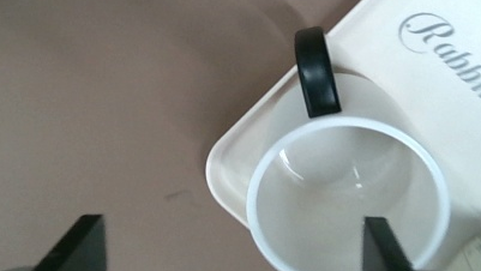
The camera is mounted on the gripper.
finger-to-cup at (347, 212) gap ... 144 mm
